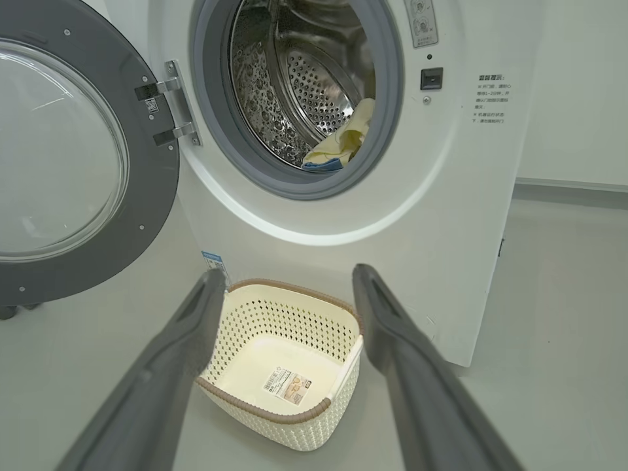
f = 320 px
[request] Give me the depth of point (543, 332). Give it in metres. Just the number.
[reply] 0.618
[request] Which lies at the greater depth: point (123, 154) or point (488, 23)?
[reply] point (123, 154)
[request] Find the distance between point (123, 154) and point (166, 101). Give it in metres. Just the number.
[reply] 0.109
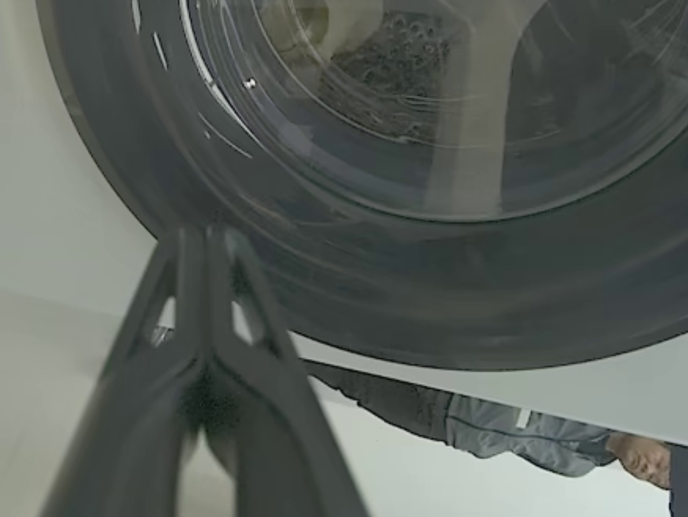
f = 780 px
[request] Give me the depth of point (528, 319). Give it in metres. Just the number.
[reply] 0.504
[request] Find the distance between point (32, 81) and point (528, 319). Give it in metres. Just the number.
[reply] 0.352
